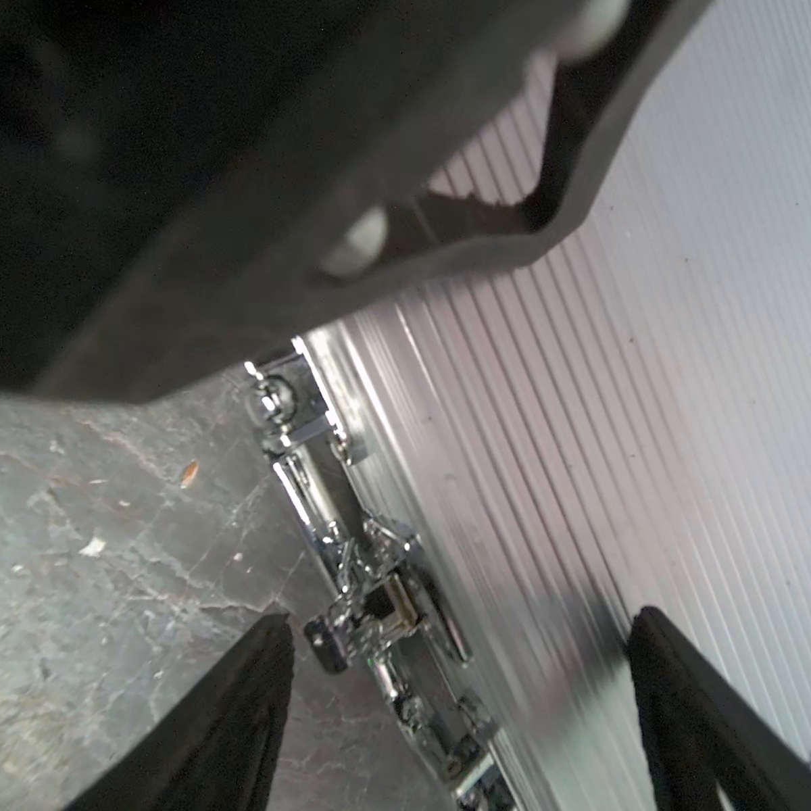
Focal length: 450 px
What's the lateral misalignment of the shiny metal latch at (x=386, y=623) relative to the jaws? [metres]
Answer:
0.015 to the left
